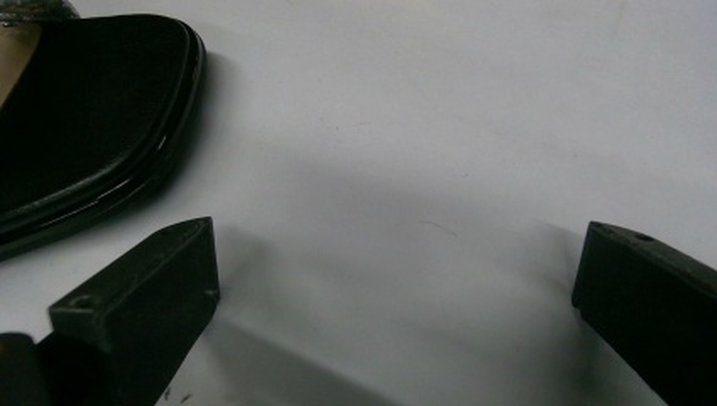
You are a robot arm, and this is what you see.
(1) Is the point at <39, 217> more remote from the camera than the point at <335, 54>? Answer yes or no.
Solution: No.
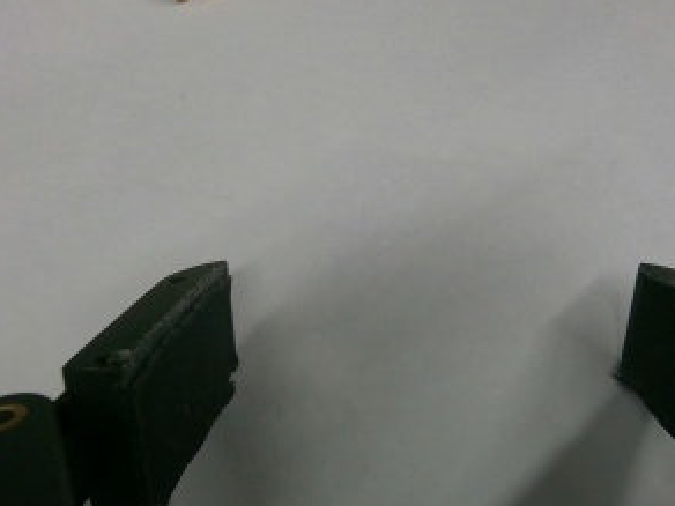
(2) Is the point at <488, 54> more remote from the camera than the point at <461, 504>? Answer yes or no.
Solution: Yes.
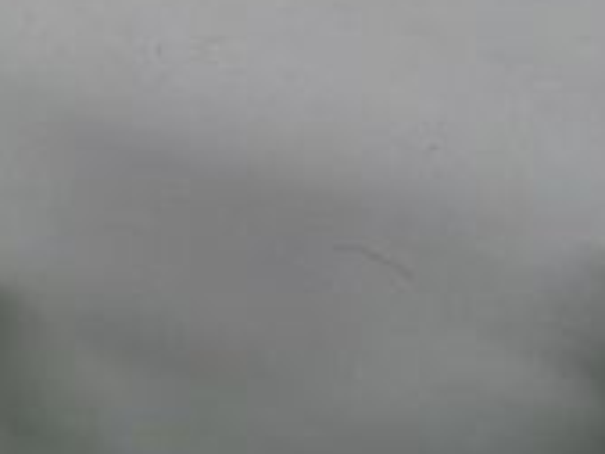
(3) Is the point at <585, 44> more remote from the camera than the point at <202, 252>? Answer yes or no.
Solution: Yes.
